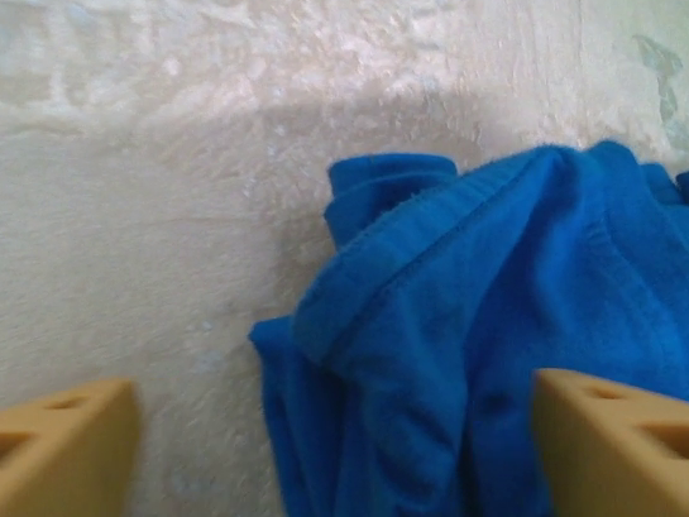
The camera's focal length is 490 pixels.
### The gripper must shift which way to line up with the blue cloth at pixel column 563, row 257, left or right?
Pretty sure it's right.

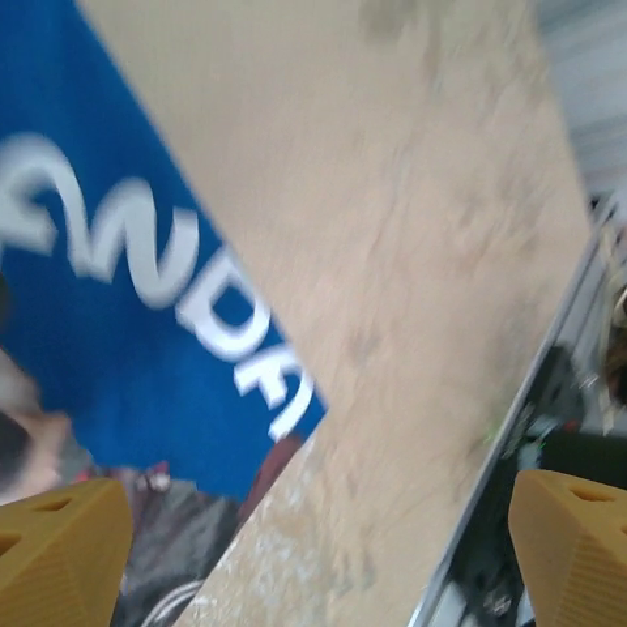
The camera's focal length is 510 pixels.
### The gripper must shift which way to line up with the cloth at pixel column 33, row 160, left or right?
Pretty sure it's left.

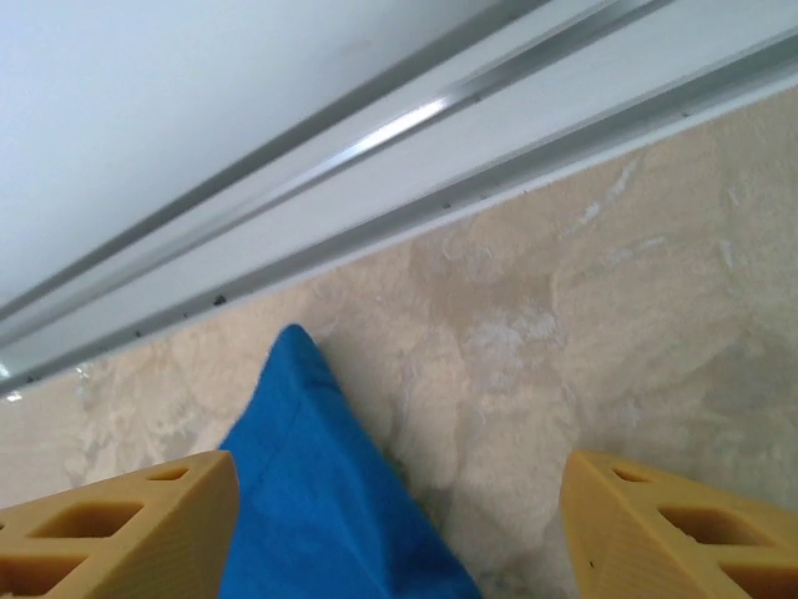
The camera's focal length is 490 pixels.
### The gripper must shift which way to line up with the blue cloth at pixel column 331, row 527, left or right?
Pretty sure it's left.

